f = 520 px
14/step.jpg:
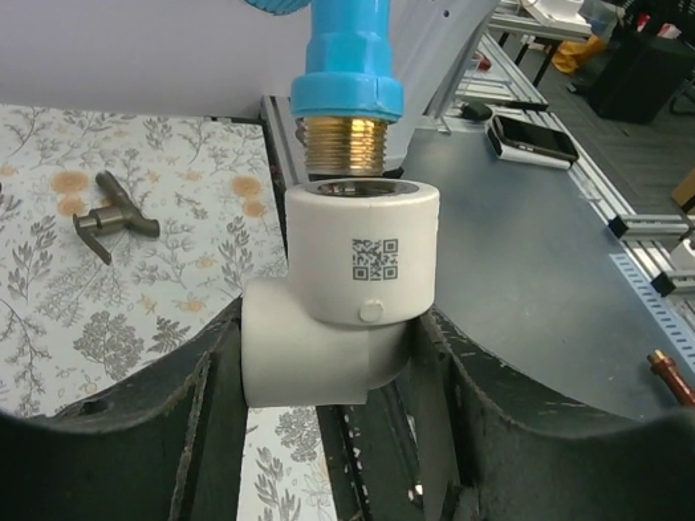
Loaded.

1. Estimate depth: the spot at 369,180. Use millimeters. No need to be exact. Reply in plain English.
Depth: 125 mm.
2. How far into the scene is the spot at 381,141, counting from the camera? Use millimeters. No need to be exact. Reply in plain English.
About 124 mm.
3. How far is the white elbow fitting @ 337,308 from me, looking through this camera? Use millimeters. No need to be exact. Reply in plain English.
Depth: 119 mm.
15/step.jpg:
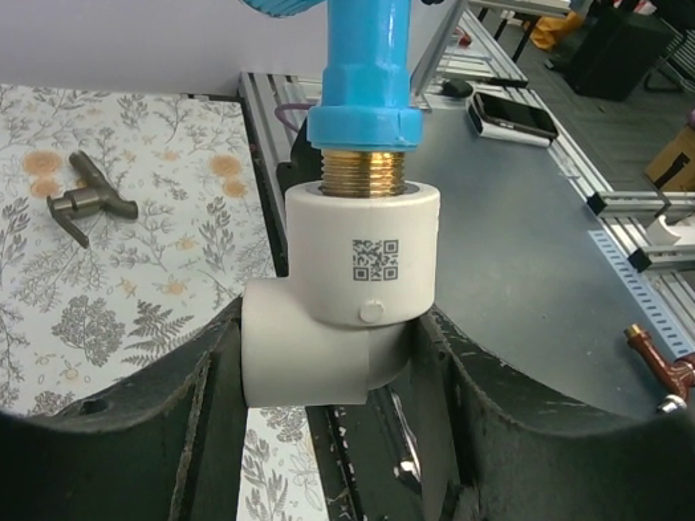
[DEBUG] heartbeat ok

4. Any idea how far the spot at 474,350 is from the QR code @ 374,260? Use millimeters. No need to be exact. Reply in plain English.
Best guess: 29 mm.
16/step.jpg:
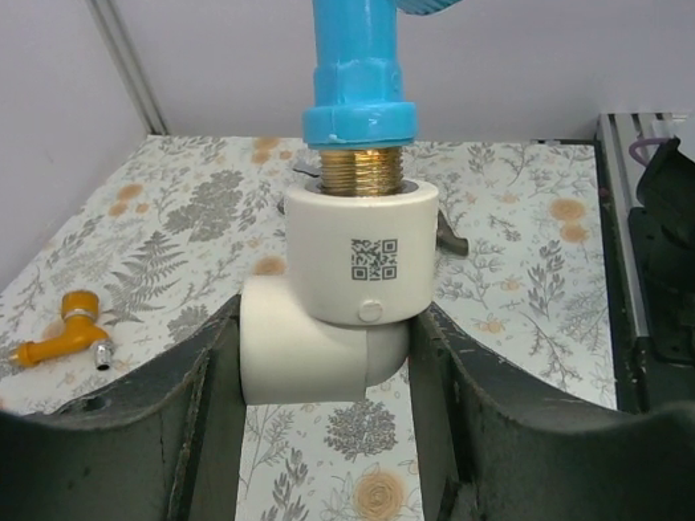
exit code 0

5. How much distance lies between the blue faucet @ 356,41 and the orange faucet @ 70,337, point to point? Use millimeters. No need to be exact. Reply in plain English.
About 547 mm.
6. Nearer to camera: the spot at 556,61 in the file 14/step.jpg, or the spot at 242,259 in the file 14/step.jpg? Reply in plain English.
That's the spot at 242,259 in the file 14/step.jpg.
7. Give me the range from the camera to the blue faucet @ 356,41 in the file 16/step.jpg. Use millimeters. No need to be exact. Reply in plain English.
Roughly 111 mm.
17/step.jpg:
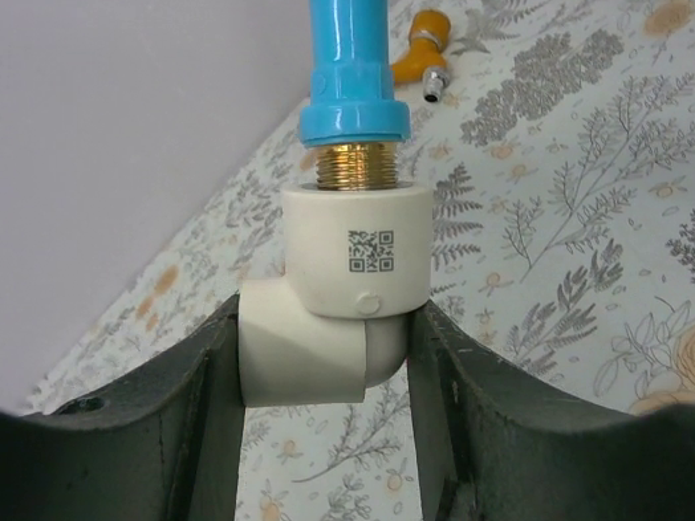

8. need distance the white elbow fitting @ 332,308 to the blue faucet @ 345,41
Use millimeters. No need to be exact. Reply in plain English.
Best guess: 61 mm.
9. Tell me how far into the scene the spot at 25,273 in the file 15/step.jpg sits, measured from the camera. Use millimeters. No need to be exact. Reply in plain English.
477 mm, roughly.
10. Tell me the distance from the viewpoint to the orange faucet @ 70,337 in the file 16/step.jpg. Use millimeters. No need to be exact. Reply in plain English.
I'd estimate 551 mm.
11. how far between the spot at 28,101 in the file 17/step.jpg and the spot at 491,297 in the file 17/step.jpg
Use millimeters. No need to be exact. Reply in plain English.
About 500 mm apart.
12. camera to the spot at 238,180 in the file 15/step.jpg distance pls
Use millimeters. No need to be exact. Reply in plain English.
Roughly 633 mm from the viewpoint.
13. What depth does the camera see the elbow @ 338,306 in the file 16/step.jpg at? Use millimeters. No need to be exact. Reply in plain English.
About 120 mm.
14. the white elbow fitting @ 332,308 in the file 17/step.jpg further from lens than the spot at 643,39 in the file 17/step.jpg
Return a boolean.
False
